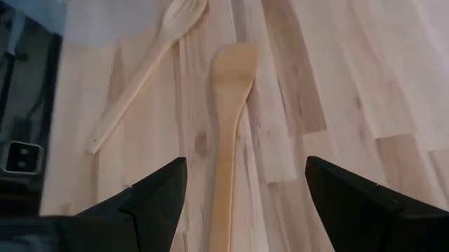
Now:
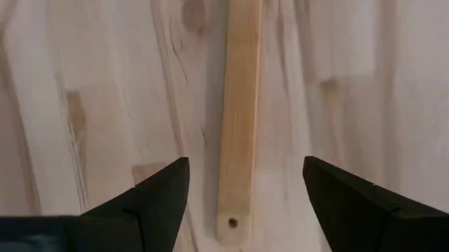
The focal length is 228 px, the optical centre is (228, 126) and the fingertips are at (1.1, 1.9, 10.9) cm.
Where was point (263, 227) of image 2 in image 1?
out of view
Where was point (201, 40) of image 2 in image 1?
[203, 159]
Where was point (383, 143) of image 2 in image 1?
[307, 224]
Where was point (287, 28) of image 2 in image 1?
[249, 153]
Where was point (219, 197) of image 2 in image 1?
out of view
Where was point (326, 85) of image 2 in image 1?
[271, 186]
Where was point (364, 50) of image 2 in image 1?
[290, 166]
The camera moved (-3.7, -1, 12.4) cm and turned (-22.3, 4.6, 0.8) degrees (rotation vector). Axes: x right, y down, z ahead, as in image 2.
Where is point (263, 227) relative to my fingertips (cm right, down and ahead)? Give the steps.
In image 1: out of view, so can't triangulate
Depth by eye ≈ 16.5 cm
Right of the camera = (x - centre x) × depth / focal length = (263 - 228) × 16.5 / 228 = 2.5 cm
Down from the camera = (y - centre y) × depth / focal length = (227 - 126) × 16.5 / 228 = 7.3 cm
From the fingertips = (right, down, depth) - fingertips = (2.5, 7.3, 16.5) - (1.1, 1.9, 10.9) = (1.4, 5.4, 5.6) cm
If I closed now, would that point be between the fingertips? no
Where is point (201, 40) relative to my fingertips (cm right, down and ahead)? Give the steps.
In image 1: (203, 159)
Lens distortion: small, but the shift is too small to rely on once the turn is undone
Depth by eye ≈ 16.1 cm
Right of the camera = (x - centre x) × depth / focal length = (201 - 228) × 16.1 / 228 = -1.9 cm
Down from the camera = (y - centre y) × depth / focal length = (40 - 126) × 16.1 / 228 = -6.1 cm
From the fingertips = (right, down, depth) - fingertips = (-1.9, -6.1, 16.1) - (1.1, 1.9, 10.9) = (-3.0, -8.0, 5.2) cm
If I closed now, would that point be between the fingertips? no
